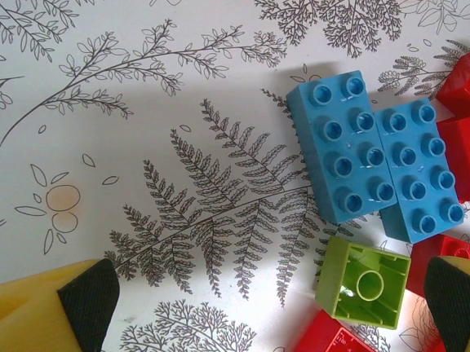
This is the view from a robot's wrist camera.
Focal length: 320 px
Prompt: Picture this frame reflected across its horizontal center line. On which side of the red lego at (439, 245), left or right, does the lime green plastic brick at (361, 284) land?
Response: Left

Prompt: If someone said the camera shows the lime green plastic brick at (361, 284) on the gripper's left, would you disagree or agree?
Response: Disagree

